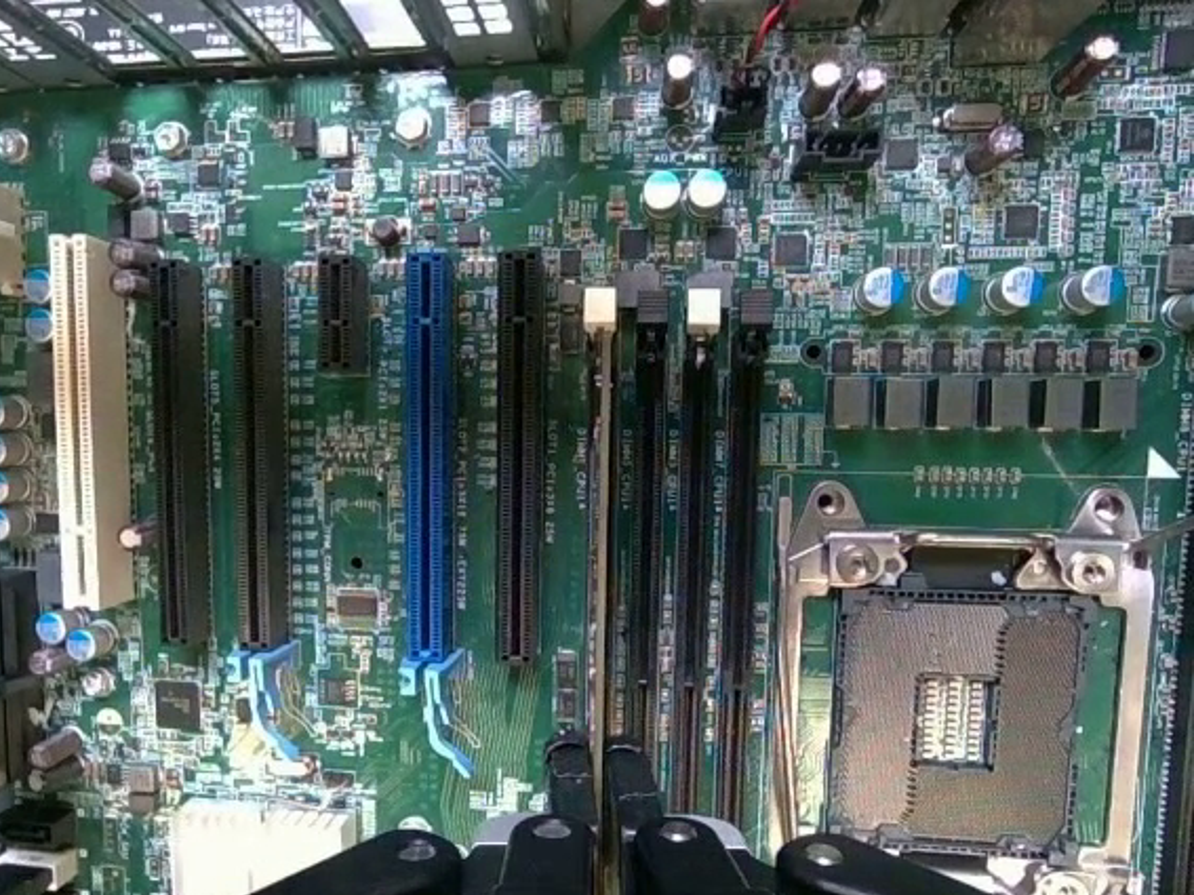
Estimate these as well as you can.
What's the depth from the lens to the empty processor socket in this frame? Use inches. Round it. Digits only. 7
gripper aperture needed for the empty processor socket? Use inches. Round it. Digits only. 2
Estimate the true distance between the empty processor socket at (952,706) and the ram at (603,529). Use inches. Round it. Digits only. 3
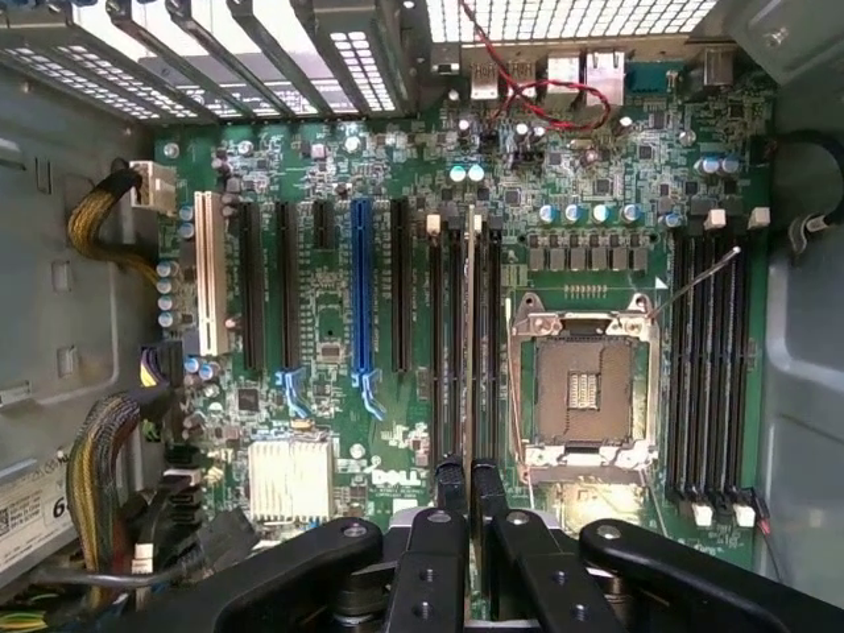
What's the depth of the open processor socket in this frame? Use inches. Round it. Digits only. 11
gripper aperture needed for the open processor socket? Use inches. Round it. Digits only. 3
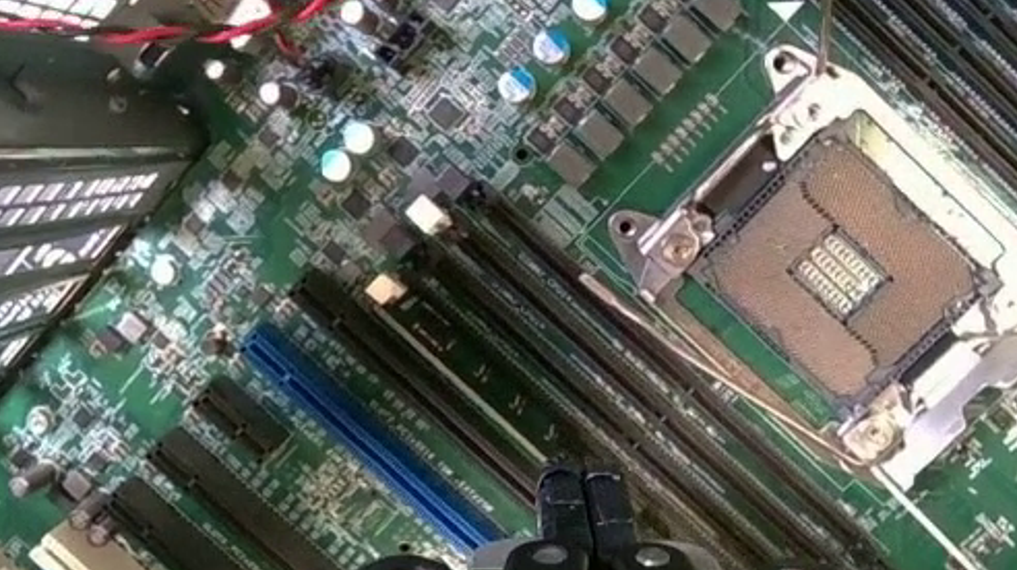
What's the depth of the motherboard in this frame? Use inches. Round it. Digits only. 8
